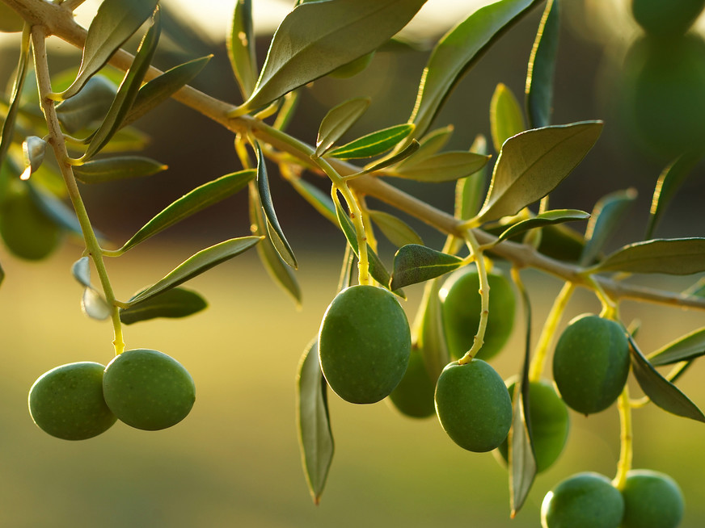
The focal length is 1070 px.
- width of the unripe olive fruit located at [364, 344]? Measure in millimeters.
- Close to 16 millimeters.
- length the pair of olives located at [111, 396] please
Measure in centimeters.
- Approximately 3.0 centimeters.
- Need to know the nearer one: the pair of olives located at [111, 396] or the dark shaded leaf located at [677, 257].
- The pair of olives is closer.
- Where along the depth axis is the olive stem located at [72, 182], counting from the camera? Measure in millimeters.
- It's about 186 millimeters away.
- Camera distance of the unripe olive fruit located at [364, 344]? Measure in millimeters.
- Maybe 182 millimeters.
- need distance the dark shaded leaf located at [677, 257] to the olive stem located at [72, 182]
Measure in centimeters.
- roughly 12.3 centimeters
